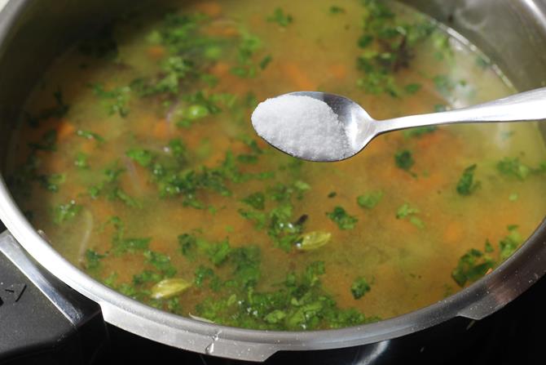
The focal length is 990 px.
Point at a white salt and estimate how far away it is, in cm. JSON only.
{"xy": [301, 127], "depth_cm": 36.6}
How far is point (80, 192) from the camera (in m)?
0.422
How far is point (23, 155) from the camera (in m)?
0.435
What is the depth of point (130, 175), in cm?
42.8
